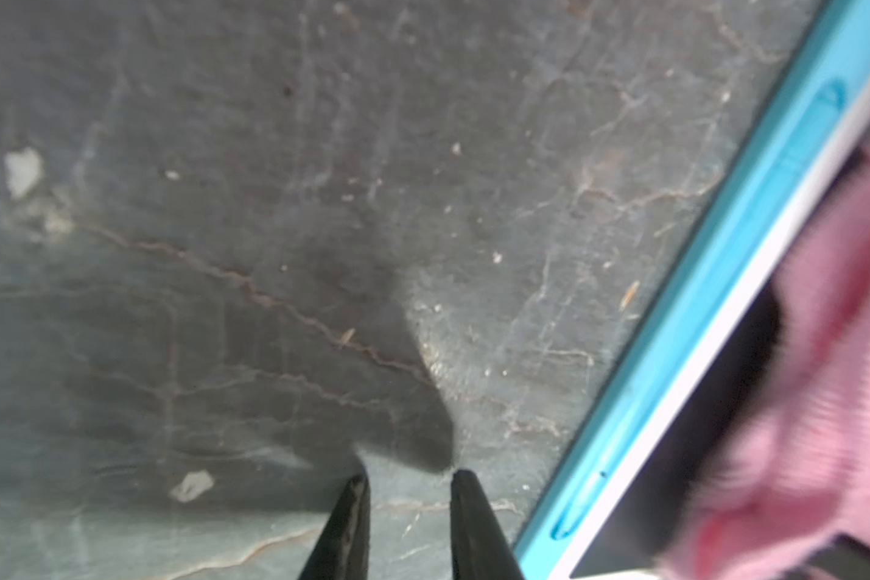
Q: To keep a napkin apart from the tablet seen at (634, 474), which side of the photo, right or left, should it be placed on?
A: left
Q: Camera's-eye view: which sideways move, left or right, would carry the gripper clear of the tablet seen at (634, 474)?
A: left
